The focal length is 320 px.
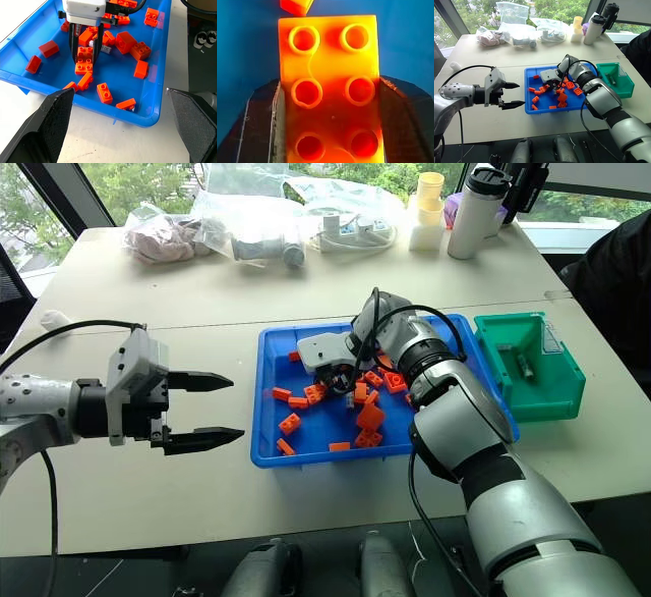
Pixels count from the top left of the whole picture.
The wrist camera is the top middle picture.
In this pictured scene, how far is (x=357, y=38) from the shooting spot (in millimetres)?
96

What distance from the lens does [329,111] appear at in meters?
0.094

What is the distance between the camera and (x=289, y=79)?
0.093 meters

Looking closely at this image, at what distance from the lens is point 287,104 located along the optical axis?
93mm

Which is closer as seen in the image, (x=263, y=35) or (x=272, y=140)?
(x=272, y=140)

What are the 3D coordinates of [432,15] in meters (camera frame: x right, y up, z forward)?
(0.038, 0.024, 0.115)

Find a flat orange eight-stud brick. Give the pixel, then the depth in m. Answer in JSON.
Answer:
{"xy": [331, 128], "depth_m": 0.094}

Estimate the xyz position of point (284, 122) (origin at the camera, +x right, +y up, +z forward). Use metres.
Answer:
(-0.011, -0.011, 0.088)

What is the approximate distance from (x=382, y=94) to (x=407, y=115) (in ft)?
0.063

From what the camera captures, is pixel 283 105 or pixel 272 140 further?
pixel 283 105

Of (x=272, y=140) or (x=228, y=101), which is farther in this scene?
(x=228, y=101)

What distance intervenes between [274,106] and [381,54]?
51mm

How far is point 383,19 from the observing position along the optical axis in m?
0.113

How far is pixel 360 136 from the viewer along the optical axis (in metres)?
0.095

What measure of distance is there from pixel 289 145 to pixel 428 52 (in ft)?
0.196

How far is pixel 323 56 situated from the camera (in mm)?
94

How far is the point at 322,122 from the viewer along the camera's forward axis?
0.308 ft
